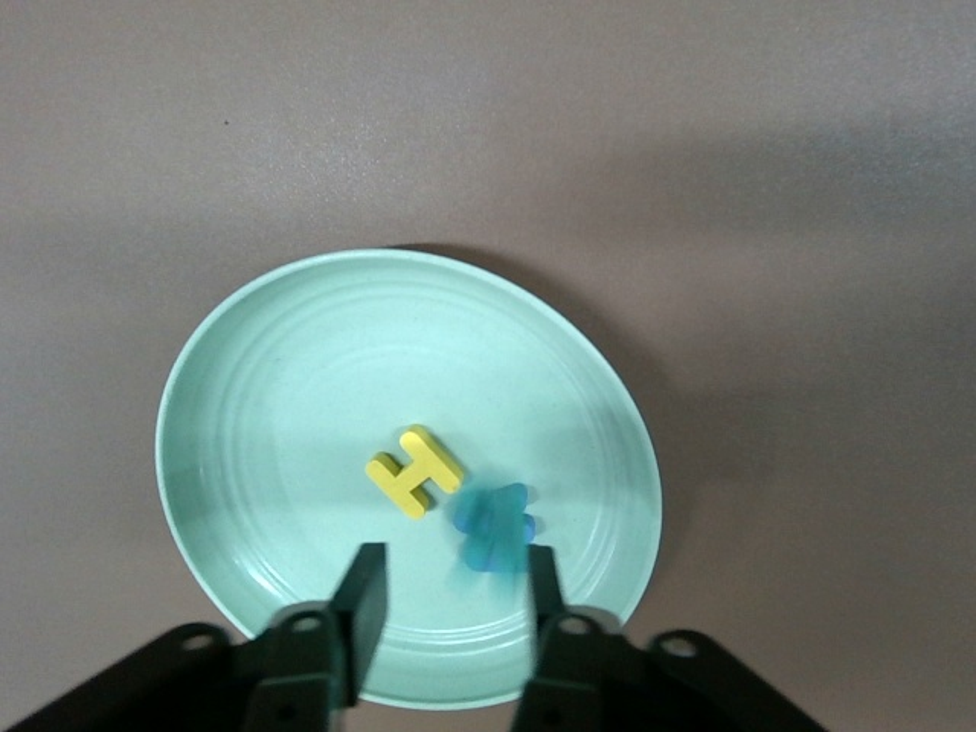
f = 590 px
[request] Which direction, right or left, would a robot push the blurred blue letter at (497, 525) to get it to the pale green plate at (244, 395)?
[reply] Left
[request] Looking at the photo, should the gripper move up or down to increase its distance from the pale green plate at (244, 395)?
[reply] Down
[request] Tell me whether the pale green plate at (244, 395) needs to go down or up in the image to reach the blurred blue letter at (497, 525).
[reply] Down
